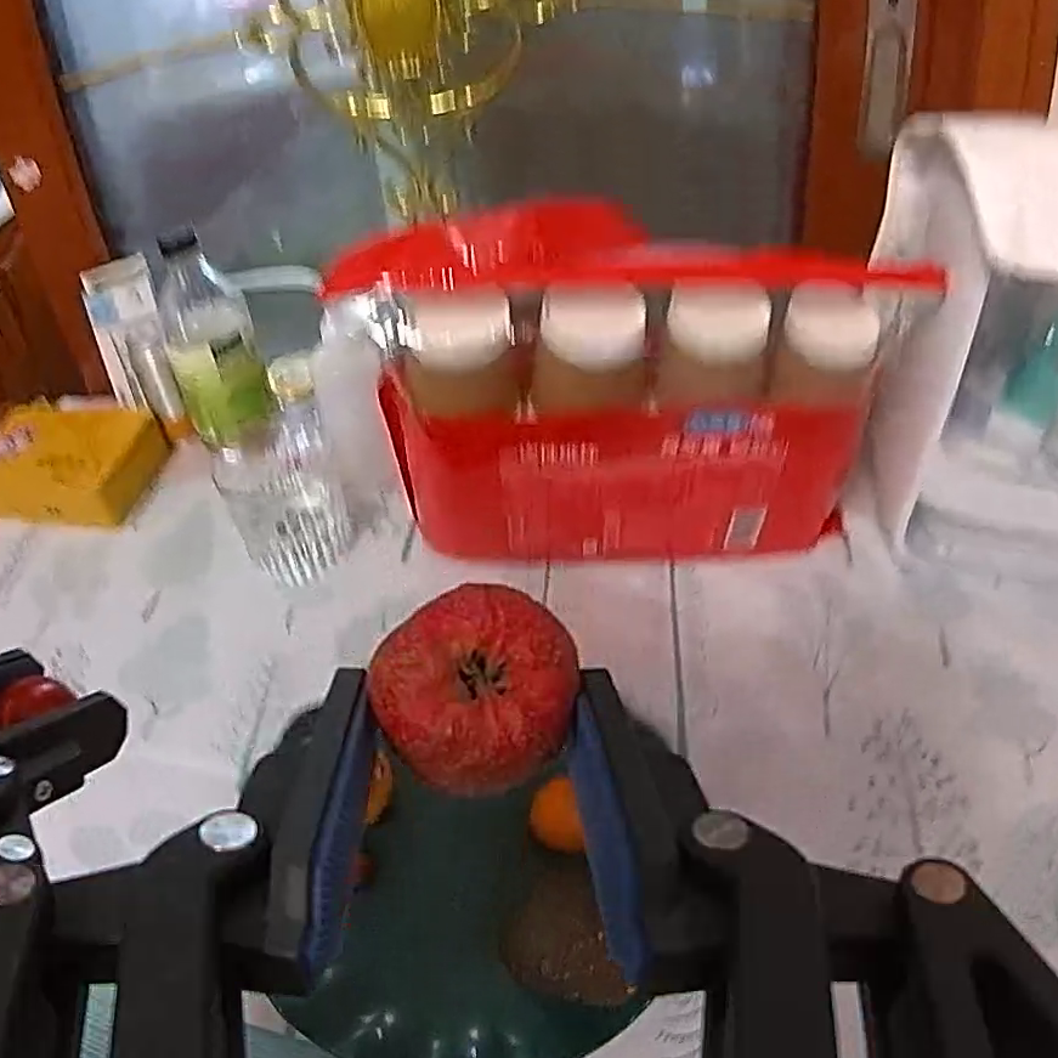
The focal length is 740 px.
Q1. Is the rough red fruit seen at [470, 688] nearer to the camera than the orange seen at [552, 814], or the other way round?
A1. The rough red fruit.

